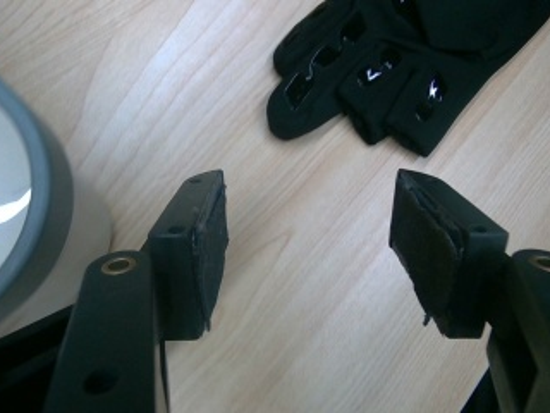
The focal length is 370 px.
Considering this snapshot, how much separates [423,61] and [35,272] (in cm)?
20.0

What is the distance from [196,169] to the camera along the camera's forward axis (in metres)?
0.19

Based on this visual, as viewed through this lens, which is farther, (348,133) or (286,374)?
(348,133)

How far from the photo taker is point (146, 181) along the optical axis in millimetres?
183

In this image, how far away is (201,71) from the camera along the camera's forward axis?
19.6cm

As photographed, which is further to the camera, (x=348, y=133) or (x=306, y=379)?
(x=348, y=133)

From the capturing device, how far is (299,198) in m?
0.19

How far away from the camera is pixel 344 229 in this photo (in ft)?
0.63

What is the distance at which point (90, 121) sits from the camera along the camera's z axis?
18.4 cm

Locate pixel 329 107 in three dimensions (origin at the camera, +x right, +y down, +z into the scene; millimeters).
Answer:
(28, -51, 191)

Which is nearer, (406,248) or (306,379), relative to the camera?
(406,248)

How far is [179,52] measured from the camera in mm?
196

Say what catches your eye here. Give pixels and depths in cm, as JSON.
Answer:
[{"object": "grey tub", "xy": [40, 198], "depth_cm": 9.0}]

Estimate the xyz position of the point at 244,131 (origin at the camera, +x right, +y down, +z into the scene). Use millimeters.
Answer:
(-15, -39, 194)

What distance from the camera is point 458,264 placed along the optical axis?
7.6cm

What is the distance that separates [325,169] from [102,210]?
0.11 meters

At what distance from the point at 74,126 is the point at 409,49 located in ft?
0.58

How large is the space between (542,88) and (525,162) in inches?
2.01
